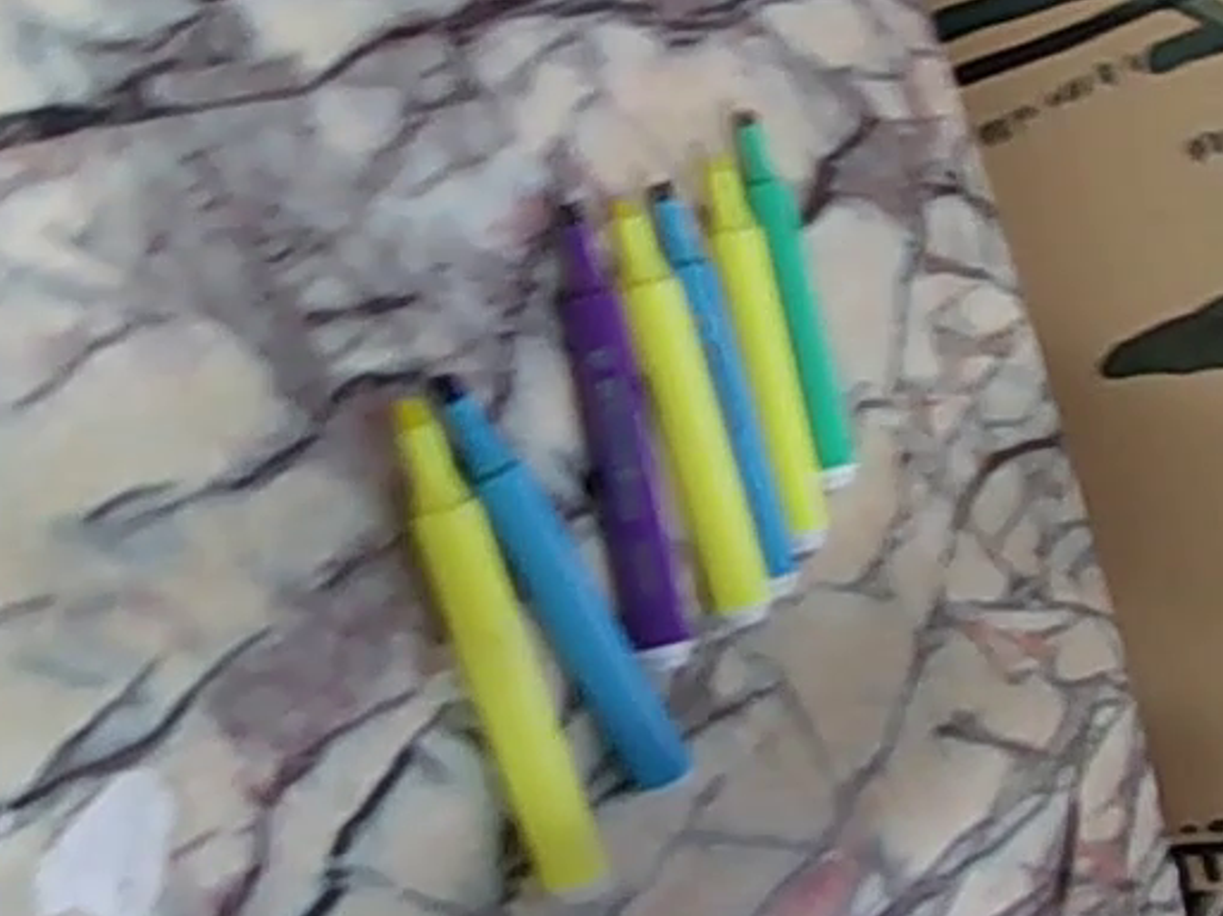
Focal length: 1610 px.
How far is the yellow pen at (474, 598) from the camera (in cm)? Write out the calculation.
Actual size: about 12.1 cm
Opposite edges: (403, 399), (580, 891)
Apparent size = sqrt((580 - 403)^2 + (891 - 399)^2) = 523 px
Depth = focal length * actual size / apparent size = 1610 * 12.1 / 523 = 37.2 cm
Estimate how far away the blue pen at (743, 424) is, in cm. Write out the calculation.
Actual size: about 11.5 cm
Opposite edges: (666, 186), (791, 572)
Apparent size = sqrt((791 - 666)^2 + (572 - 186)^2) = 406 px
Depth = focal length * actual size / apparent size = 1610 * 11.5 / 406 = 45.6 cm
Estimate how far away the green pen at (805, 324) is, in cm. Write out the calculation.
Actual size: about 11.9 cm
Opposite edges: (749, 116), (847, 480)
Apparent size = sqrt((847 - 749)^2 + (480 - 116)^2) = 377 px
Depth = focal length * actual size / apparent size = 1610 * 11.9 / 377 = 50.8 cm
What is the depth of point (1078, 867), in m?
0.598
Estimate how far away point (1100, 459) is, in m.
0.743
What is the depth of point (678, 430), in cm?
43.0
